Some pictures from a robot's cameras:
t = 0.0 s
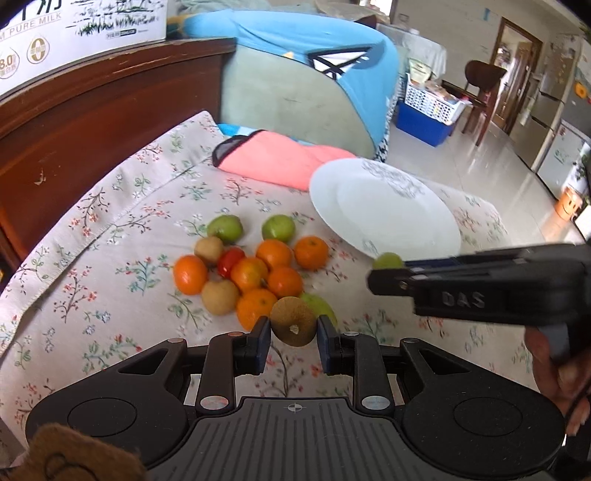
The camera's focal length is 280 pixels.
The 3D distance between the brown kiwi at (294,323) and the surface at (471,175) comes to sixty-nine inches.
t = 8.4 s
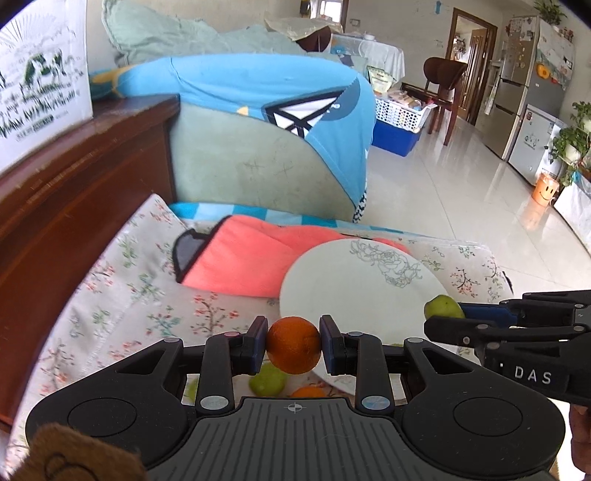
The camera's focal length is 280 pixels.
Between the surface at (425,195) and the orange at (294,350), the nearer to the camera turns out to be the orange at (294,350).
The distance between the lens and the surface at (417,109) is fifty-four inches.
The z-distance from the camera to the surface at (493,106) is ninety-two inches.
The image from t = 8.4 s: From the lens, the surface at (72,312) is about eight inches away.
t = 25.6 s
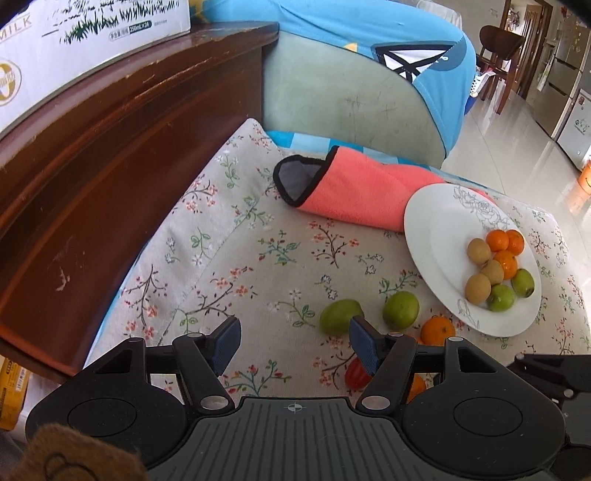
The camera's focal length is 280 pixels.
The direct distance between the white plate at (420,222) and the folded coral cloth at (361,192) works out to three inches.
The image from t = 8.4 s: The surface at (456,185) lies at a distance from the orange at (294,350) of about sixty-seven inches.
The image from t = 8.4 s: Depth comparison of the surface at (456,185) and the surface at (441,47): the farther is the surface at (441,47).
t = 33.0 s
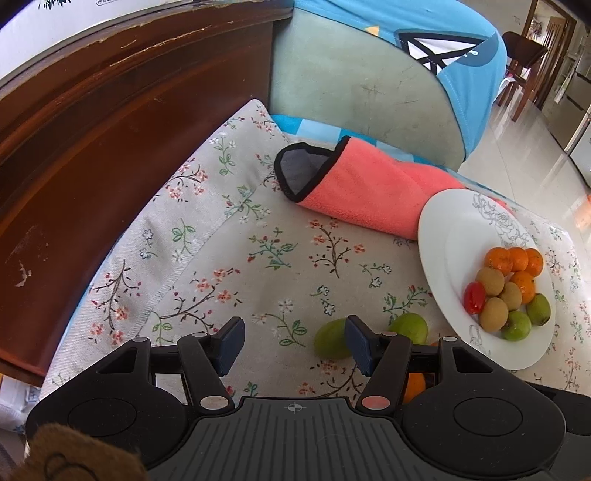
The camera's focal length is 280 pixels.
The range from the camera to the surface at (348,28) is ten inches.
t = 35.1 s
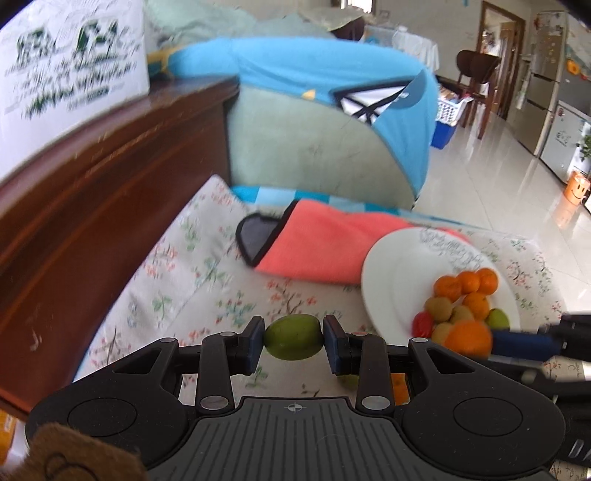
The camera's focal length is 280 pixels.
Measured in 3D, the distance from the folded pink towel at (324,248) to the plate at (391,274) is three inches.
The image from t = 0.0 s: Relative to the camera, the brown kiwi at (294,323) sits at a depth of five inches.
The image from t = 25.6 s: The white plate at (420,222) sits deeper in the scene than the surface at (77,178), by six inches.
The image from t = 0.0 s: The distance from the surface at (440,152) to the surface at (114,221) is seventy-three inches.
